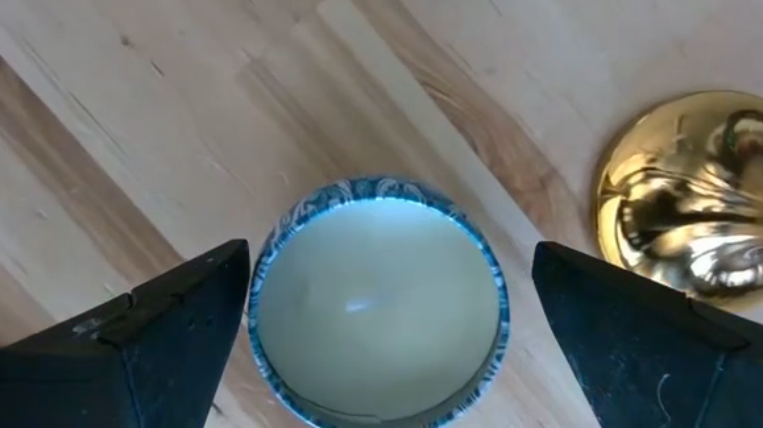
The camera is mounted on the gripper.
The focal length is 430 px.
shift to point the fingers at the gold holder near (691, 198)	Right by 8 cm / up by 2 cm.
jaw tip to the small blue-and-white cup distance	1 cm.
